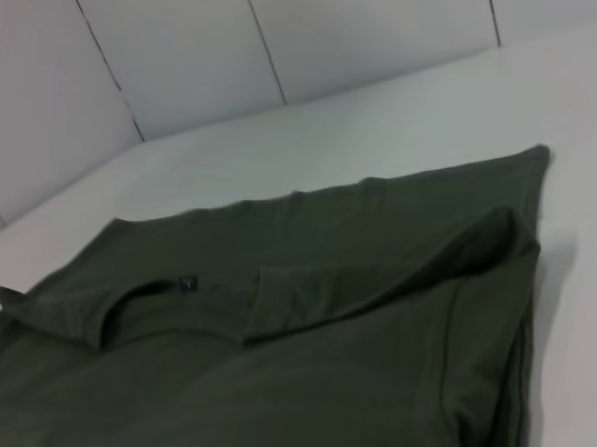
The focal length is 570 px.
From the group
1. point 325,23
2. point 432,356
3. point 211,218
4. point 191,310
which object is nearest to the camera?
point 432,356

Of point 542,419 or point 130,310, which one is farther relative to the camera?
point 130,310

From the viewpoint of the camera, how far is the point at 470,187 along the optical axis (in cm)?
49.6

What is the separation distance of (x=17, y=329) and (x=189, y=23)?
722mm

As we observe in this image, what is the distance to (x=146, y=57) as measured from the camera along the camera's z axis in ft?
3.827

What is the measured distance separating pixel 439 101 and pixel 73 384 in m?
0.572

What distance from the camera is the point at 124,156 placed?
1217mm

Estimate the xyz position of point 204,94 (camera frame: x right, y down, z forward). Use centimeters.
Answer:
(-18.9, -26.0, 115.3)

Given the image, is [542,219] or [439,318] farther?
[542,219]

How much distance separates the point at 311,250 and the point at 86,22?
36.83 inches

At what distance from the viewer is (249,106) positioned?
1123mm

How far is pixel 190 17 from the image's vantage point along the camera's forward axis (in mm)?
1076

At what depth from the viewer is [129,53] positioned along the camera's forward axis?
117.9cm

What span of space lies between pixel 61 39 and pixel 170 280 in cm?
83.9

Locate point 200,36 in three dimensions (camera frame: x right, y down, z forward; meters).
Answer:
(-0.185, -0.355, 1.088)

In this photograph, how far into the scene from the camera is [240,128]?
1.066m

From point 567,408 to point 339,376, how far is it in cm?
12.1

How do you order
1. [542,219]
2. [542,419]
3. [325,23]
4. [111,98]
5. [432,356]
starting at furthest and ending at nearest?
[111,98] > [325,23] > [542,219] > [432,356] > [542,419]

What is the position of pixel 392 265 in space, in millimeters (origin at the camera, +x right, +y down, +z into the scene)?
(68, 30, 412)

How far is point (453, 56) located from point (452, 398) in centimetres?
75.3

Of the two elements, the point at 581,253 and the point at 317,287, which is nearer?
the point at 581,253

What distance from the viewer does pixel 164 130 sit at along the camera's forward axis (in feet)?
4.081

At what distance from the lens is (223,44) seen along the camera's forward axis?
1.077 metres
